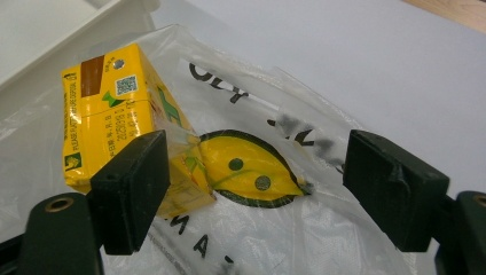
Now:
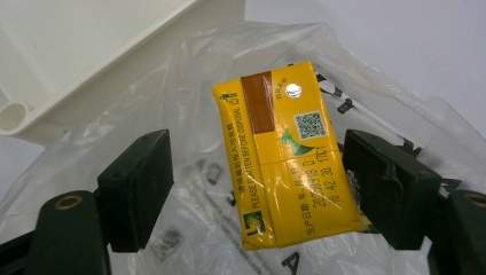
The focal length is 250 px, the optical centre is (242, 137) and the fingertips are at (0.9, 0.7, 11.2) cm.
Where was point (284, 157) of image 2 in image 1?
[102, 110]
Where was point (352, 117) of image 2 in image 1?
[244, 106]
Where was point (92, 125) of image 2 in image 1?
out of view
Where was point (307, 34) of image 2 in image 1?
[165, 34]
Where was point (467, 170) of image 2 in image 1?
[333, 132]
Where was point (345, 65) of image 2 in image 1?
[207, 56]
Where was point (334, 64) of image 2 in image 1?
[200, 57]
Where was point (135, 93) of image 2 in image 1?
[39, 103]
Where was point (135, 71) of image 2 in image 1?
[40, 85]
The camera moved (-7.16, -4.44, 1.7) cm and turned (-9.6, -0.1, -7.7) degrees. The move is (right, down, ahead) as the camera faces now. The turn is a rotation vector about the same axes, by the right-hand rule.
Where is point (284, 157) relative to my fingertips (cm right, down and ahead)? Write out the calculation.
Match in image 1: (102, 110)
Lens distortion: small
Without the rotation = (102, 110) rotated by (9.6, 0.1, 7.7) degrees = (105, 47)
Shift in x = 105 - 284 = -179 px
Pixels from centre = 105 - 242 = -137 px
Depth = (focal length * move right - pixels from centre * move ahead) / shift = (250 * (-7.16) - (-137) * 1.7) / (-179) = (-1790 - (-232.9)) / (-179) = -1557.1 / (-179) = 8.7 cm
Right of the camera = (x - centre x) * depth / focal length = (284 - 242) * 8.7 / 250 = 1.5 cm
Down from the camera = (y - centre y) * depth / focal length = (157 - 137) * 8.7 / 250 = 0.7 cm
Offset = (right, down, depth) - fingertips = (1.5, 0.7, 8.7) - (0.9, 0.7, 11.2) = (0.6, 0.0, -2.5) cm
If I closed now, would that point be between the fingertips? yes
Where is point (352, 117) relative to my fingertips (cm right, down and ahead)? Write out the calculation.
Match in image 1: (244, 106)
Lens distortion: small
Without the rotation = (244, 106) rotated by (9.6, 0.1, 7.7) degrees = (252, 63)
Shift in x = 252 - 352 = -100 px
Pixels from centre = 252 - 242 = 10 px
Depth = (focal length * move right - pixels from centre * move ahead) / shift = (250 * (-7.16) - 10 * 1.7) / (-100) = (-1790 - 17) / (-100) = -1807 / (-100) = 18.1 cm
Right of the camera = (x - centre x) * depth / focal length = (352 - 242) * 18.1 / 250 = 8.0 cm
Down from the camera = (y - centre y) * depth / focal length = (117 - 137) * 18.1 / 250 = -1.4 cm
Offset = (right, down, depth) - fingertips = (8.0, -1.4, 18.1) - (0.9, 0.7, 11.2) = (7.1, -2.1, 6.9) cm
If I closed now, would that point be between the fingertips? no
